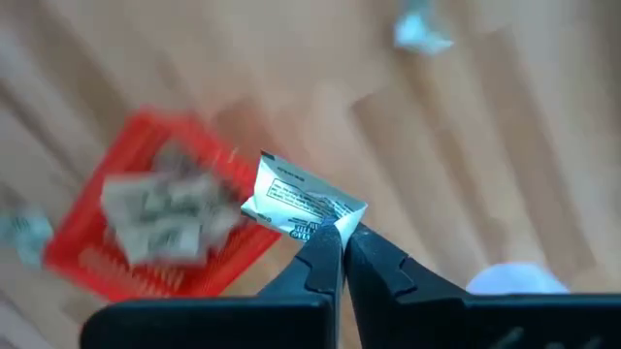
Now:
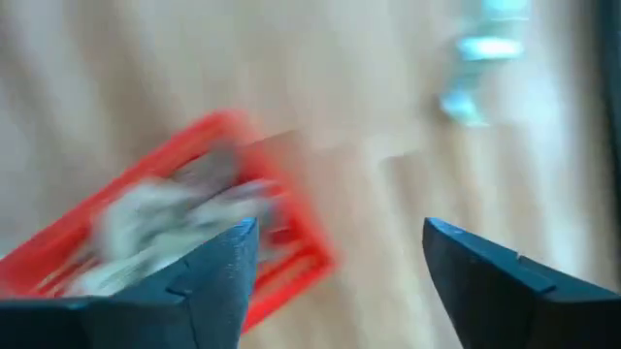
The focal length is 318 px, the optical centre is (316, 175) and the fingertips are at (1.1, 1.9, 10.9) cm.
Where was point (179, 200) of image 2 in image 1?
[158, 184]
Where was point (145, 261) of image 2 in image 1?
[162, 234]
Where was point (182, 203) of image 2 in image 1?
[163, 185]
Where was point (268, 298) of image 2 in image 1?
[235, 265]
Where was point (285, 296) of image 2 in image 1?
[249, 260]
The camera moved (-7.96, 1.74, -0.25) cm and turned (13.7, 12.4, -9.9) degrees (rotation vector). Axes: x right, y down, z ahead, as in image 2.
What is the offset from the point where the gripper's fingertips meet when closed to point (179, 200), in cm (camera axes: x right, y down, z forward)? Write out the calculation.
In image 1: (158, 184)
Lens distortion: small
Corrected for the turn = (158, 184) rotated by (-13.7, -12.4, 9.9) degrees = (48, 230)
Shift in x = 48 - 179 = -131 px
Pixels from centre = 48 - 316 = -268 px
Depth = (focal length × move right - pixels from centre × move ahead) / shift = (318 × (-7.96) - (-268) × (-0.25)) / (-131) = (-2531.28 - 67) / (-131) = -2598.28 / (-131) = 19.8 cm
Right of the camera ≈ -8.7 cm
Down from the camera ≈ 1.6 cm
Offset = (right, down, depth) - fingertips = (-8.7, 1.6, 19.8) - (1.1, 1.9, 10.9) = (-9.8, -0.3, 8.9) cm
Between the fingers? no
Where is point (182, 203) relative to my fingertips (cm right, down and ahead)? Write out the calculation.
In image 1: (163, 185)
Lens distortion: small
Corrected for the turn = (163, 185) rotated by (-13.7, -12.4, 9.9) degrees = (54, 232)
Shift in x = 54 - 182 = -128 px
Pixels from centre = 54 - 316 = -262 px
Depth = (focal length × move right - pixels from centre × move ahead) / shift = (318 × (-7.96) - (-262) × (-0.25)) / (-128) = (-2531.28 - 65.5) / (-128) = -2596.78 / (-128) = 20.3 cm
Right of the camera = (x - centre x) × depth / focal length = (182 - 316) × 20.3 / 318 = -8.6 cm
Down from the camera = (y - centre y) × depth / focal length = (203 - 175) × 20.3 / 318 = 1.8 cm
Offset = (right, down, depth) - fingertips = (-8.6, 1.8, 20.3) - (1.1, 1.9, 10.9) = (-9.7, -0.1, 9.4) cm
Between the fingers? no
